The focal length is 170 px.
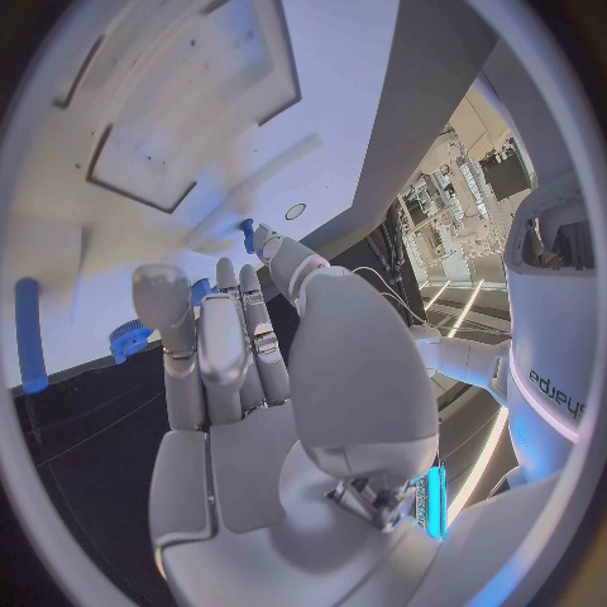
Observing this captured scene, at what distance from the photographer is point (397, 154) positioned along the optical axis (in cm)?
15.6

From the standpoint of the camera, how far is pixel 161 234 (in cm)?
8.2

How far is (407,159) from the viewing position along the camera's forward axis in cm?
17.9

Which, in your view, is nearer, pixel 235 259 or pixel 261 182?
pixel 261 182

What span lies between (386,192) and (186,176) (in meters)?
0.324

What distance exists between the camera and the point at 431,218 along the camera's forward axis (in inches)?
92.06

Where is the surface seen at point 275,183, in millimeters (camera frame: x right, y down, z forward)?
(-15, -66, 108)

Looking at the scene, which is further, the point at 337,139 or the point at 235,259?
the point at 235,259

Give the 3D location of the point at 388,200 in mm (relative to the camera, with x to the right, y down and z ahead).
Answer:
(206, -184, 325)

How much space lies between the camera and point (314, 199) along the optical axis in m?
0.160

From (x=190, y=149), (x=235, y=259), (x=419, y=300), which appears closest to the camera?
(x=190, y=149)

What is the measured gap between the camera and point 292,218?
0.553 ft

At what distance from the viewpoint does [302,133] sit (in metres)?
0.080

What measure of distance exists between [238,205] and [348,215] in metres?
0.227

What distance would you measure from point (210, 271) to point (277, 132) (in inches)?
5.16

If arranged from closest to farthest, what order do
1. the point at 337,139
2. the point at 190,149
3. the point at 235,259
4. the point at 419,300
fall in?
the point at 190,149 < the point at 337,139 < the point at 235,259 < the point at 419,300

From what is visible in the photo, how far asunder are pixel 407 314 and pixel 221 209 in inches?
27.02

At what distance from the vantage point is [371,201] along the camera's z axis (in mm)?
272

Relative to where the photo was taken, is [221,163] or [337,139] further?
[337,139]

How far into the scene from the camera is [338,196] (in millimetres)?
186

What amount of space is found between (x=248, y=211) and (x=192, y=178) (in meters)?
0.066

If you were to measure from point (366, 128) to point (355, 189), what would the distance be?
0.317ft

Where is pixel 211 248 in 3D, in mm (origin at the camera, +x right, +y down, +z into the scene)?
(-73, -37, 133)
